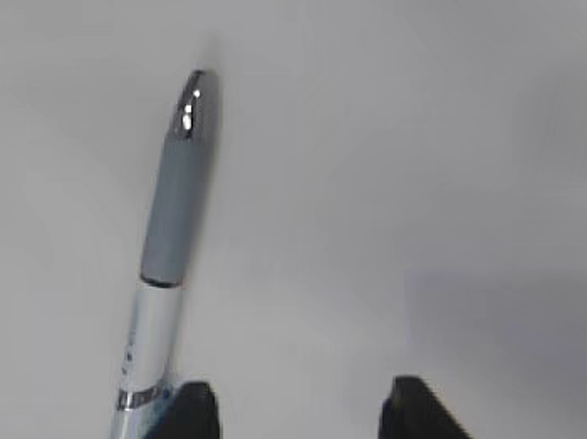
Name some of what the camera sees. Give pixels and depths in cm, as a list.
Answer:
- pen (170,222): 20.6 cm

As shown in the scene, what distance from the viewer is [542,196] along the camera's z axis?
197mm

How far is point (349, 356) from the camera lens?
0.220 metres

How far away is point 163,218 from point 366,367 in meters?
0.067

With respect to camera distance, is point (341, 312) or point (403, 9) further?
point (341, 312)

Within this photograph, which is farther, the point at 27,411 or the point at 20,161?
the point at 27,411

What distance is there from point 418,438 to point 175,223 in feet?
0.397

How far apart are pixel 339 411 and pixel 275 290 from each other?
0.039 m

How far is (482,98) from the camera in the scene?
19.2 centimetres

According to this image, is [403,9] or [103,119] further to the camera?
[103,119]

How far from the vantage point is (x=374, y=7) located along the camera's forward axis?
190 millimetres

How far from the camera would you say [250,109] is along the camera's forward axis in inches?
8.01

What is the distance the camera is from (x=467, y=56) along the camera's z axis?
7.48 inches

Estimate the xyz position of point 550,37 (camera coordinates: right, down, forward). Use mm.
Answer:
(58, -41, 186)

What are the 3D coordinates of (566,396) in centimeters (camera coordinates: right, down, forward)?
(7.0, 4.6, 21.1)

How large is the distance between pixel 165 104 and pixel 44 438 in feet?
0.367

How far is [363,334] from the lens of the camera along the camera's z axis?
217 millimetres

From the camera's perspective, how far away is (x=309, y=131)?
0.664ft
